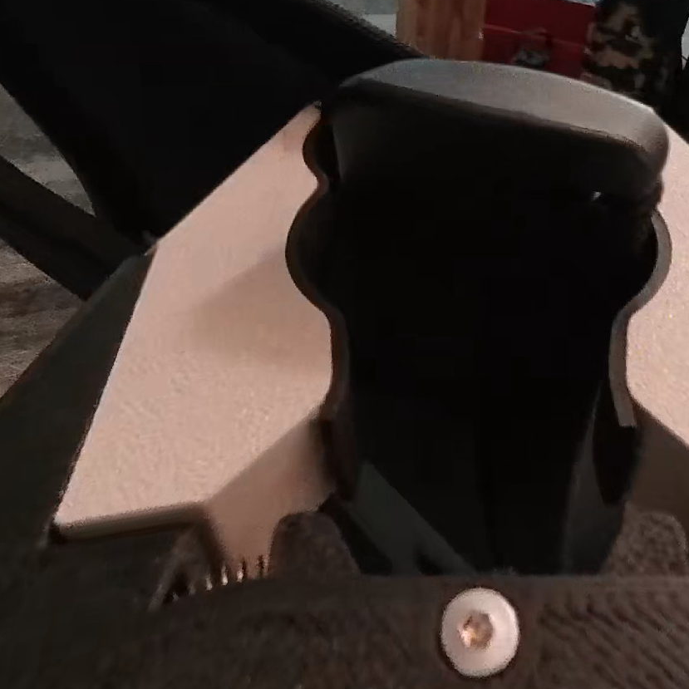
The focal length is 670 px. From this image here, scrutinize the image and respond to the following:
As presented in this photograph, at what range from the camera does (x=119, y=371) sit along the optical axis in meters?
0.084

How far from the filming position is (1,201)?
0.252 m

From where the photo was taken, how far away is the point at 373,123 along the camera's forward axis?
0.349 feet

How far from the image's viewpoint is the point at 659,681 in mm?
52

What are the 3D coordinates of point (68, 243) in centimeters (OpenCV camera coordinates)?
(-9.6, -4.1, 26.2)

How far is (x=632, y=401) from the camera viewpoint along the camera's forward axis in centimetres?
7.1

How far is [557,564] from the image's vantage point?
169 mm

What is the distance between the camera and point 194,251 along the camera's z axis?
0.317ft

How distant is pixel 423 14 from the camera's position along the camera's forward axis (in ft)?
4.848

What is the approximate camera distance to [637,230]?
0.303 feet
